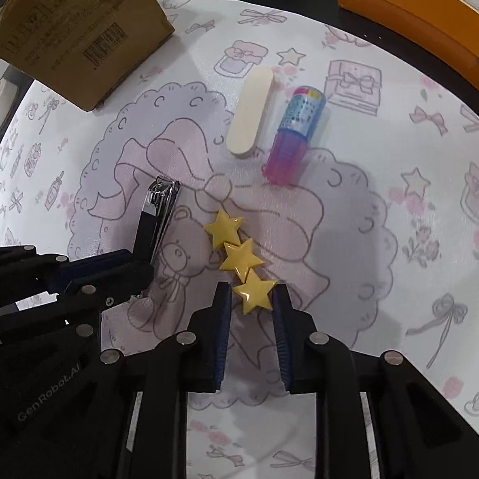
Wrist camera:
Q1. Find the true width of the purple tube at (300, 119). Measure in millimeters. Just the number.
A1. 17

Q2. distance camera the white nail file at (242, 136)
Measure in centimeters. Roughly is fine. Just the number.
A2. 13

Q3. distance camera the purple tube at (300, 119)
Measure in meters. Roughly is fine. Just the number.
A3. 0.12

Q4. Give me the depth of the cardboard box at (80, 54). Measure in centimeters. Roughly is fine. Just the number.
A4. 12

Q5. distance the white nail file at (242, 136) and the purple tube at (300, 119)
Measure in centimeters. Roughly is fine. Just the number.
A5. 3

